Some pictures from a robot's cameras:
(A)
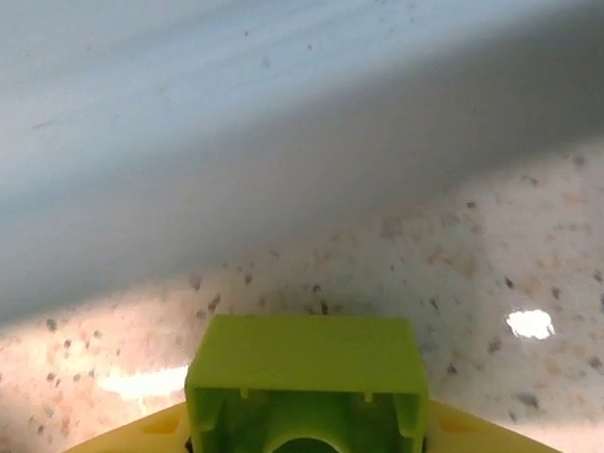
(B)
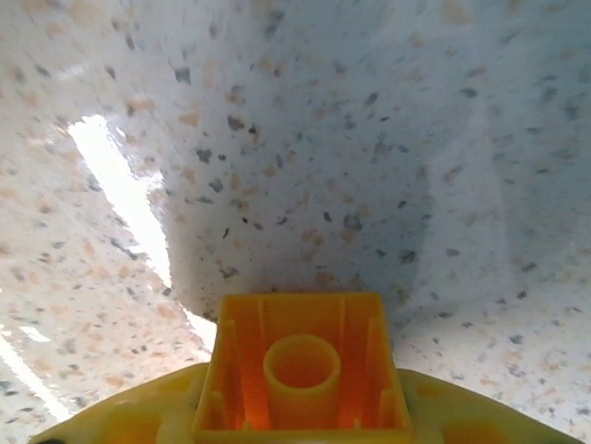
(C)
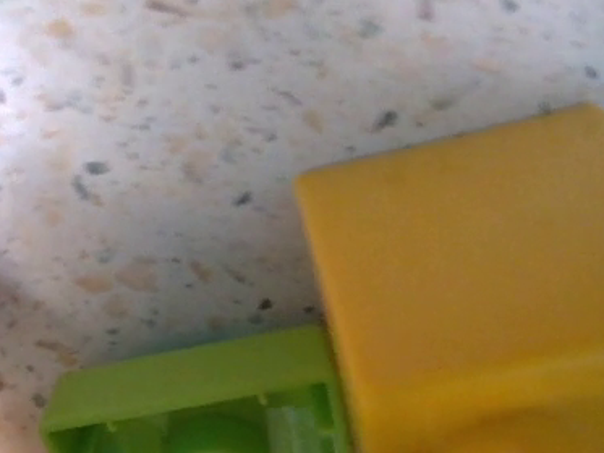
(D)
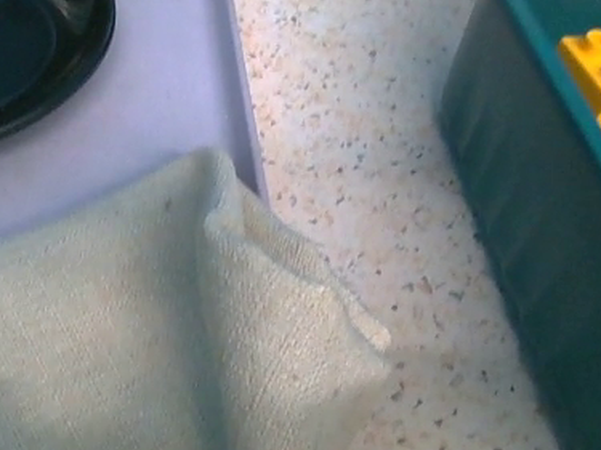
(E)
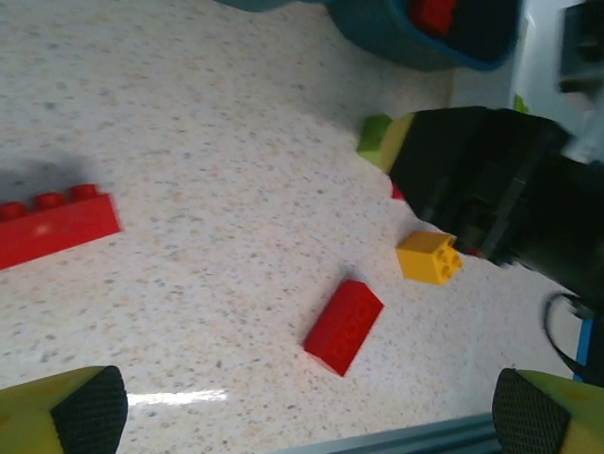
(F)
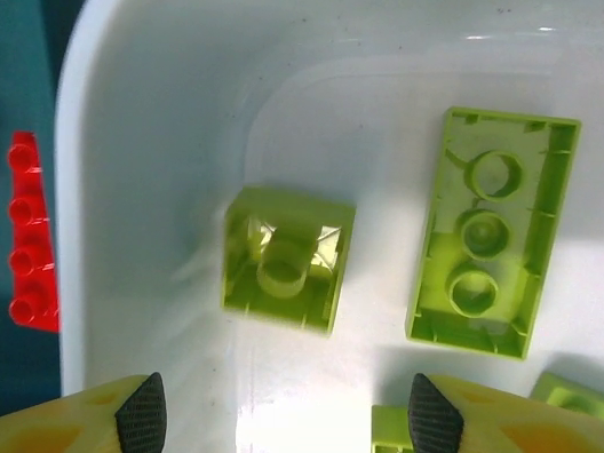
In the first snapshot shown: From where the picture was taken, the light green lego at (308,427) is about 2.9 inches away.
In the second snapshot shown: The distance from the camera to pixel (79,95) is 3.0 inches.
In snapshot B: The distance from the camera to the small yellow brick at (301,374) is 3.4 inches.
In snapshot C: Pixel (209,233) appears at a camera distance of 2.8 inches.
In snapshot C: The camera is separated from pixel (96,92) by 2.5 inches.
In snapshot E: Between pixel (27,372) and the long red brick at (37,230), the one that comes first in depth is the long red brick at (37,230).
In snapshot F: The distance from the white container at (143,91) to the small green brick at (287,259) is 2.2 inches.
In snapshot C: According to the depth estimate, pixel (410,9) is 2.5 inches from the camera.
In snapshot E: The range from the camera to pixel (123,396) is 3.6 inches.
